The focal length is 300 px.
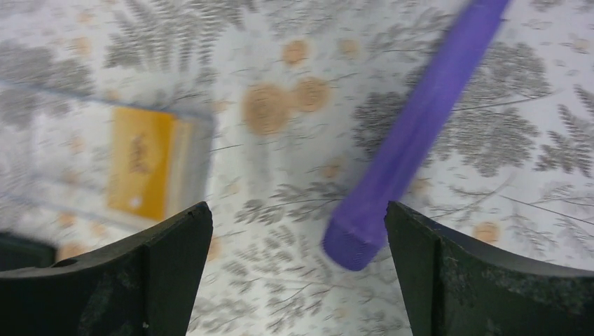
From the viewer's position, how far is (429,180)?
0.252 meters

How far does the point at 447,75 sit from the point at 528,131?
0.287 ft

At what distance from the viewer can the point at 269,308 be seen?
283 millimetres

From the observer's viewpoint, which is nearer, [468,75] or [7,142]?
[468,75]

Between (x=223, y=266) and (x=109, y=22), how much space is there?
255 mm

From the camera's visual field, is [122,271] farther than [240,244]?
No

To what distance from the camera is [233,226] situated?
11.08 inches

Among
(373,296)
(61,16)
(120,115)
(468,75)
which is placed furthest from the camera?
(61,16)

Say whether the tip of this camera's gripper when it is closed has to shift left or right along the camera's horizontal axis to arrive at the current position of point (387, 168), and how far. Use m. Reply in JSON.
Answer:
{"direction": "right", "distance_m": 0.065}

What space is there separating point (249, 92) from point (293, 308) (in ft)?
0.661

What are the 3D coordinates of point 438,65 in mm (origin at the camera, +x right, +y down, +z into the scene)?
(102, -78, 222)

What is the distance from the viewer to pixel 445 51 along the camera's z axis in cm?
22.1

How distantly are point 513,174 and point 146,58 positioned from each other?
0.336 m

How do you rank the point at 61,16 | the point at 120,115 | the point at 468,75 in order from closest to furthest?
the point at 468,75
the point at 120,115
the point at 61,16

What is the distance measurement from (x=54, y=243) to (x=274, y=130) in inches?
10.30

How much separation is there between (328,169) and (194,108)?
0.135 m

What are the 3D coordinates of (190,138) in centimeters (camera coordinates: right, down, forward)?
(-8.7, -2.6, 24.0)

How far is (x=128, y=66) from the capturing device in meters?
0.284

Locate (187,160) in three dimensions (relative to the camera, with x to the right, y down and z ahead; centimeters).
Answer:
(-9.1, -0.9, 24.4)

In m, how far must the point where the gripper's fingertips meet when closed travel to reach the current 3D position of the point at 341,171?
0.120

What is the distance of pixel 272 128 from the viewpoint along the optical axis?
0.881ft

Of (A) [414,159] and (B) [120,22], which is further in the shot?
(B) [120,22]

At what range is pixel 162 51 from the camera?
27.8cm

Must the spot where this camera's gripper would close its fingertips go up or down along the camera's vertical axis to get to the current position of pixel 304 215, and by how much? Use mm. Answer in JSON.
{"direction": "down", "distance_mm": 21}

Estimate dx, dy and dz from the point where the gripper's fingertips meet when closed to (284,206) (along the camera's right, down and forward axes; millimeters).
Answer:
(-13, 13, 123)

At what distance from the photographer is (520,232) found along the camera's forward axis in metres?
0.245

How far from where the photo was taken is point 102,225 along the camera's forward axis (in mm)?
302
